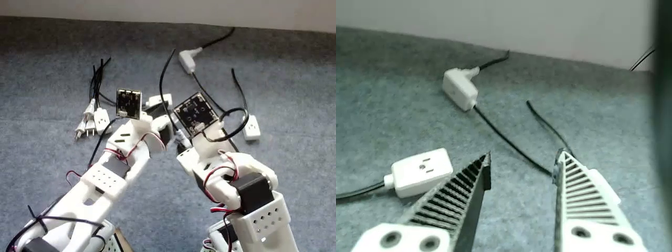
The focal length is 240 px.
As the crow flies, the outlet socket at (x=420, y=170) to the point at (x=414, y=117) is 3.3 inches.
Between the outlet socket at (x=420, y=170) and the point at (x=657, y=57), the one closer to the camera is the outlet socket at (x=420, y=170).
The point at (x=400, y=13) lies at roughly 13.4 inches from the camera.
Between the point at (x=557, y=94) and the point at (x=400, y=13), the distance is 10.6 inches.
The point at (x=503, y=40) and the point at (x=461, y=227) sit about 15.6 inches from each other.
